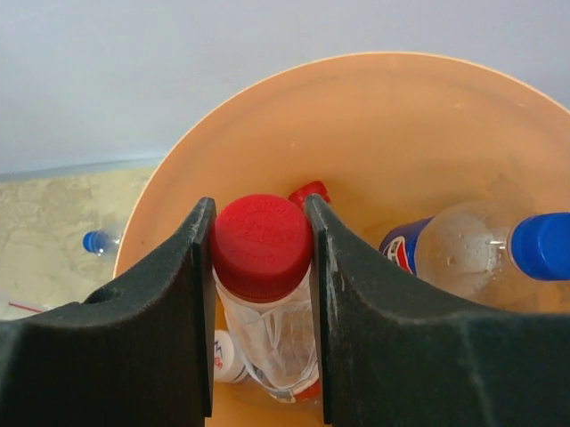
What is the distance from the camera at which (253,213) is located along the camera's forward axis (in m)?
0.12

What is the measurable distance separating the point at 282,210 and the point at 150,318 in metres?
0.07

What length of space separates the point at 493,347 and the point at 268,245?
83mm

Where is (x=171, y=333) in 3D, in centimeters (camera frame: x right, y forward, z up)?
(-2.2, 7.3, -2.3)

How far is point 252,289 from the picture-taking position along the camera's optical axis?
0.12 metres

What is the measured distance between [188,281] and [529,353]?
0.226ft

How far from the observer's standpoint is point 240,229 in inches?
4.56

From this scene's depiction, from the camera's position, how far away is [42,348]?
3.4cm

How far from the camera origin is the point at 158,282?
0.07m

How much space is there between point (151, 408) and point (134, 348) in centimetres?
1.5

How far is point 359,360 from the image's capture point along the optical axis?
0.07m

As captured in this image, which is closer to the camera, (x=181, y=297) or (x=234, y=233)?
(x=181, y=297)

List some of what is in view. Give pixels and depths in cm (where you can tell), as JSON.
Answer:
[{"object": "blue-capped bottle", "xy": [495, 253]}, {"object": "bin", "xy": [371, 68]}, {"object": "red-capped bottle", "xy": [271, 342], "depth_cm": 14.2}]

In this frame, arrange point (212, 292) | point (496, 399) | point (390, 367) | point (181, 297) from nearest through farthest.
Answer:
point (496, 399) → point (390, 367) → point (181, 297) → point (212, 292)

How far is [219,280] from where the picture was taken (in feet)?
0.39

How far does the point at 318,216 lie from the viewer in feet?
0.38

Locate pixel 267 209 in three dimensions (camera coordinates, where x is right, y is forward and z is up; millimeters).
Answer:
(-6, 120, 1)

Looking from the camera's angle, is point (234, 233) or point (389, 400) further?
point (234, 233)
